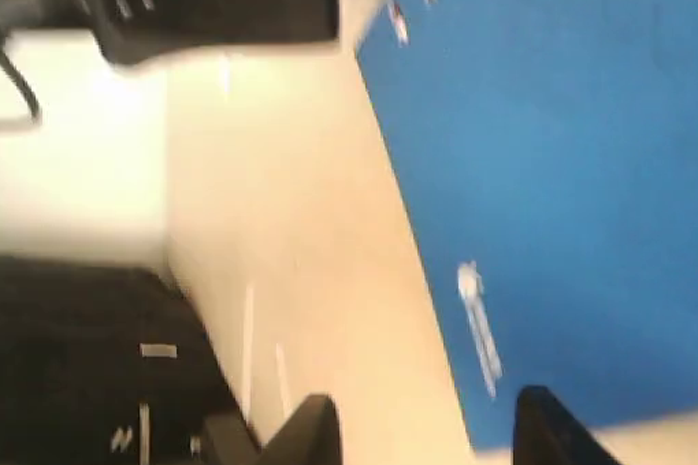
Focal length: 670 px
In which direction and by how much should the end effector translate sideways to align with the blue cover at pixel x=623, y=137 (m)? For the blue cover: 0.045 meters right.
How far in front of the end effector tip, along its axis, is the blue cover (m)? Roughly 0.044 meters ahead of the tips.
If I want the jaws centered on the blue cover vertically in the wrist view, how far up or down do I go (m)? Target offset 0.045 meters up.
